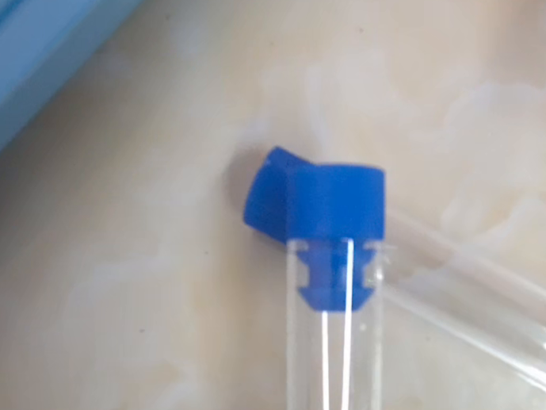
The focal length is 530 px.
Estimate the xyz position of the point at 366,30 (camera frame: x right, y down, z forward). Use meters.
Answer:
(0.020, -0.033, 0.117)

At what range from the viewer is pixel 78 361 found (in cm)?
10.9

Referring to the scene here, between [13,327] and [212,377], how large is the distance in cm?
4.1

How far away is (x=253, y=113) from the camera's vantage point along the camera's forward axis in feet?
0.380

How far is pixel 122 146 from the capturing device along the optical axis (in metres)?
0.117

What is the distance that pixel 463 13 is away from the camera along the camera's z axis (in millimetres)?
116

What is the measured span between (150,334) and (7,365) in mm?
29

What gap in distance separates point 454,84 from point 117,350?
0.283ft

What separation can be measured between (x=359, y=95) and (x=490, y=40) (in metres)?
0.030

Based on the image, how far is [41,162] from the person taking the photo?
4.64 inches

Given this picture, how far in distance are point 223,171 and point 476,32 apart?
0.060m

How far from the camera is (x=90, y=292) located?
11.2 centimetres

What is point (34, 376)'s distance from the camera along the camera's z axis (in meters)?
0.110

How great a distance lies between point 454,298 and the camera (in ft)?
0.344

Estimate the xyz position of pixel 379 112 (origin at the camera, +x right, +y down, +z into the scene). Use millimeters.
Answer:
(23, -17, 114)

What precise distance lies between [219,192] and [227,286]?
0.72 inches

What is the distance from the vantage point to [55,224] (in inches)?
4.54

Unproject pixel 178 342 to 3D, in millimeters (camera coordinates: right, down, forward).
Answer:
(-19, 27, 108)
